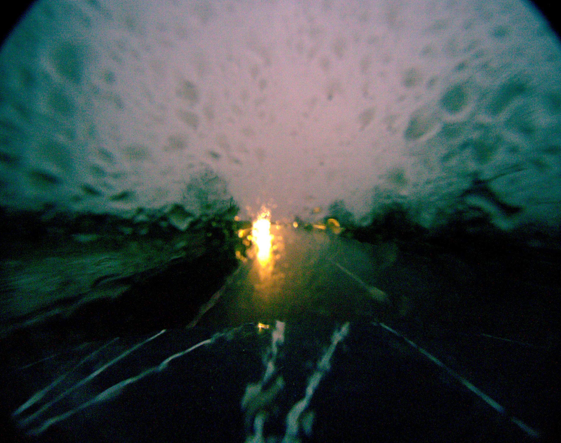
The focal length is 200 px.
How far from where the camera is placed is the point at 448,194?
70.4 ft

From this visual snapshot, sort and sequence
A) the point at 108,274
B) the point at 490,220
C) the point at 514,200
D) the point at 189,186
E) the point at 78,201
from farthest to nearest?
1. the point at 490,220
2. the point at 514,200
3. the point at 189,186
4. the point at 108,274
5. the point at 78,201

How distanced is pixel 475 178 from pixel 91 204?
32.0 meters

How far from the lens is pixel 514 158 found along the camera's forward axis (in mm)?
19588

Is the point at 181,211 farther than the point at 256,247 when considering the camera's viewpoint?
Yes

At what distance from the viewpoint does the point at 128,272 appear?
15.7m

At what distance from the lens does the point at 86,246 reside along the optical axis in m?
35.4

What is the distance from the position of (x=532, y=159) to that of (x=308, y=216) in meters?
28.8

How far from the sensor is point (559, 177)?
717 inches

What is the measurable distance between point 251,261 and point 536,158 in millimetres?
28282

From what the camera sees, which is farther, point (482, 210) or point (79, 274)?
point (482, 210)

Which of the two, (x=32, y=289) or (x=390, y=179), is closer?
(x=32, y=289)

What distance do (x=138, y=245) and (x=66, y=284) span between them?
32229 mm

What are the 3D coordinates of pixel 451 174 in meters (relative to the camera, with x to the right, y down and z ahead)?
(19.76, -5.74, 22.92)

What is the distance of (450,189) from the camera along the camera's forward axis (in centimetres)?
2103

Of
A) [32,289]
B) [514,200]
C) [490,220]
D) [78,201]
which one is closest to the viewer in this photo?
[78,201]

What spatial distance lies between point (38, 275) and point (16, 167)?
51.9 feet

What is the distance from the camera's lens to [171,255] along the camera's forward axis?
79.5ft

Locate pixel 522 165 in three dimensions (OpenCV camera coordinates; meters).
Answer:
(23.18, -5.60, 18.93)

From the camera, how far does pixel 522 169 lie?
19.1 metres

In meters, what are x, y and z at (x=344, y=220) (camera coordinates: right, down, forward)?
(11.76, -0.62, 36.77)

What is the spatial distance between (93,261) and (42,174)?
2137cm

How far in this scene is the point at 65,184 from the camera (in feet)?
17.7
